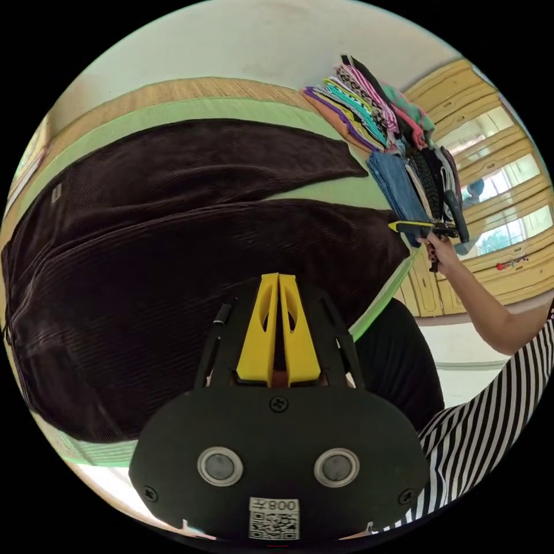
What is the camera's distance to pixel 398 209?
52.8cm

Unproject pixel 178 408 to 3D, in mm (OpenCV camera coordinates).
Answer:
(-38, 46, 42)

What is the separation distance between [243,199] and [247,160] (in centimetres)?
11.4

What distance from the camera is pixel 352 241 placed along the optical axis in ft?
1.022

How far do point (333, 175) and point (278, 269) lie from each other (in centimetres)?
33.7

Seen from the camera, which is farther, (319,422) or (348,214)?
(348,214)

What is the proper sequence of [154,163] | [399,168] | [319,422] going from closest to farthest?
1. [319,422]
2. [154,163]
3. [399,168]

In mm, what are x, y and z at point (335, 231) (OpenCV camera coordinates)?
(108, -101, 298)

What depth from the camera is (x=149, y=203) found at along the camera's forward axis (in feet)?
0.573

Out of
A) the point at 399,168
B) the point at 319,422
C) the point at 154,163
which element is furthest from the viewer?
the point at 399,168

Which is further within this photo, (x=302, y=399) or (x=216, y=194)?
(x=216, y=194)

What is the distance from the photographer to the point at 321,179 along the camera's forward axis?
34.7 cm

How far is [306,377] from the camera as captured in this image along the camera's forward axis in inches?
2.45

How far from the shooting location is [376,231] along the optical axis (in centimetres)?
36.6

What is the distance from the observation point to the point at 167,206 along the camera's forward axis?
0.187 meters

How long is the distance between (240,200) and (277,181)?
96 millimetres

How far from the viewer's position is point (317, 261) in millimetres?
266

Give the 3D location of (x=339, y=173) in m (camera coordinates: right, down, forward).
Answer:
(0.171, -0.314, 0.389)

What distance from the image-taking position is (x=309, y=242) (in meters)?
0.266

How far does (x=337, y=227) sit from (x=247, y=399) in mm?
322

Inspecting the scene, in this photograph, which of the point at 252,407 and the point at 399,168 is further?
the point at 399,168

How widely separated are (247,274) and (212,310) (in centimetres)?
6.7

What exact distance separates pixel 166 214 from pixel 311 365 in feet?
0.828
